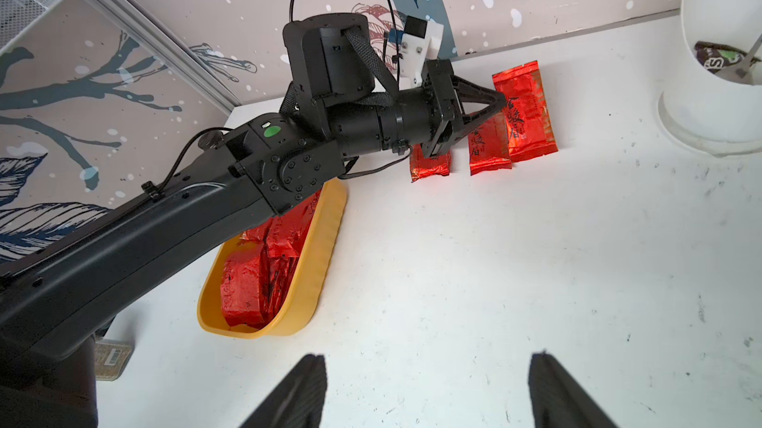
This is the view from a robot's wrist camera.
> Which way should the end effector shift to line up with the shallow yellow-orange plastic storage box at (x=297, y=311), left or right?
left
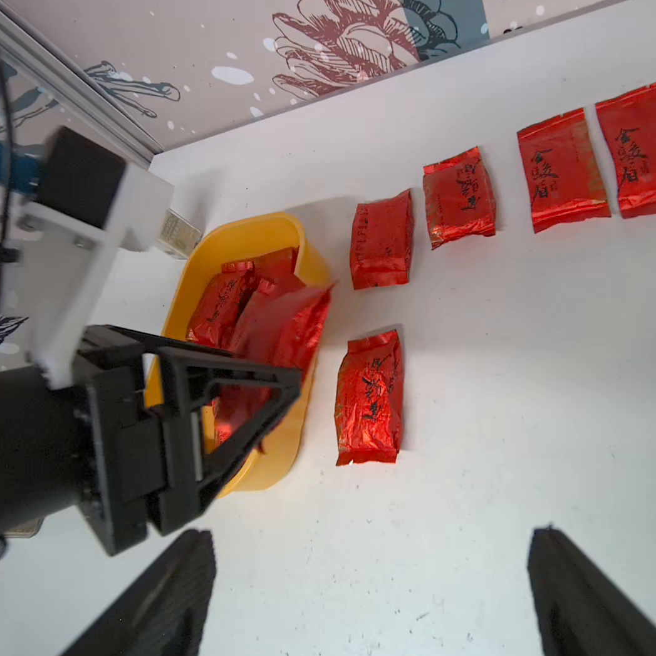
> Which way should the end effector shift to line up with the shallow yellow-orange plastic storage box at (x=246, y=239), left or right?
left
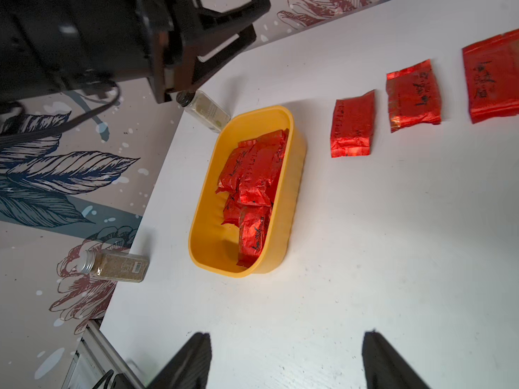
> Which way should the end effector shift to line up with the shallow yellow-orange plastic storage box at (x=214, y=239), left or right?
left
